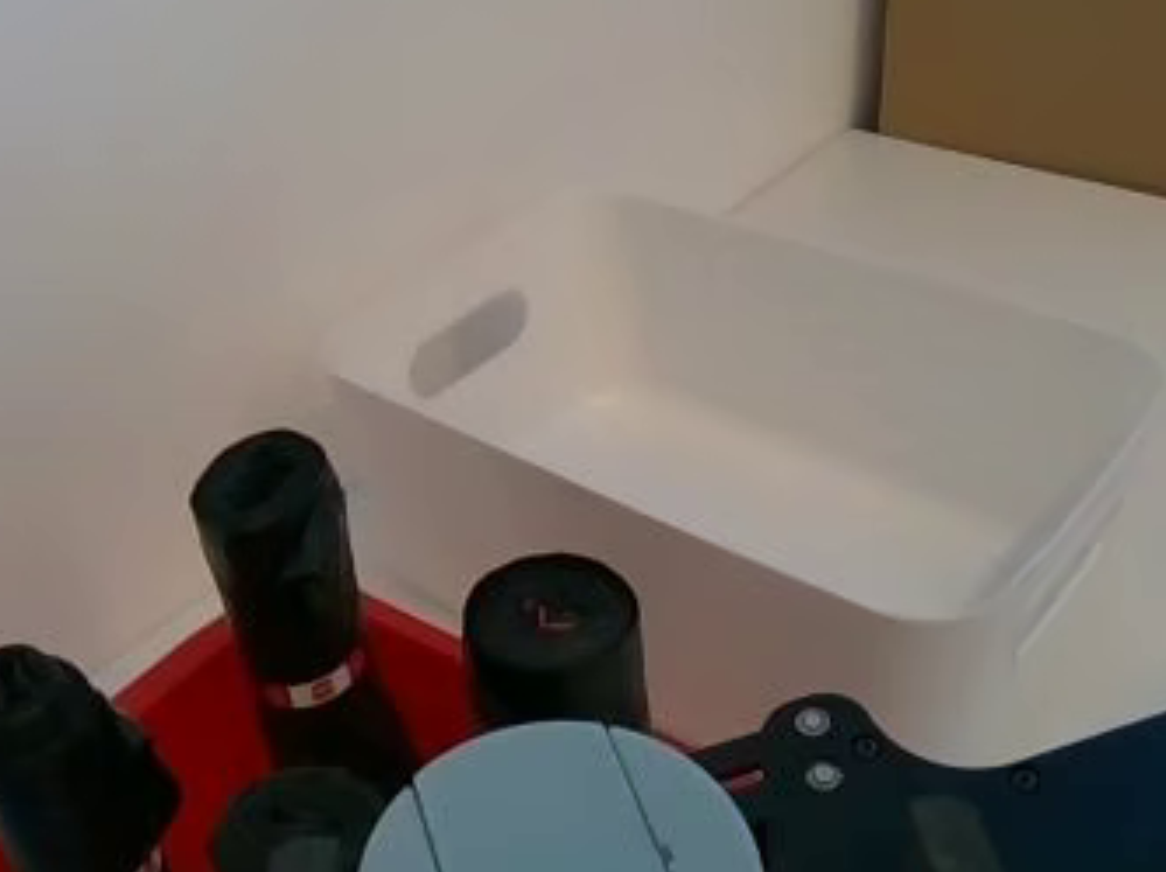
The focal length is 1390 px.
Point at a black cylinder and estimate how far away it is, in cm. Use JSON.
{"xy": [551, 621], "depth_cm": 36.2}
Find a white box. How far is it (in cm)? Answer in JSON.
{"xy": [849, 467], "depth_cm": 64.9}
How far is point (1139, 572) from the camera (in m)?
0.60
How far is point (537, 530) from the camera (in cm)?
51.6
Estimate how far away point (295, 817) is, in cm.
30.8
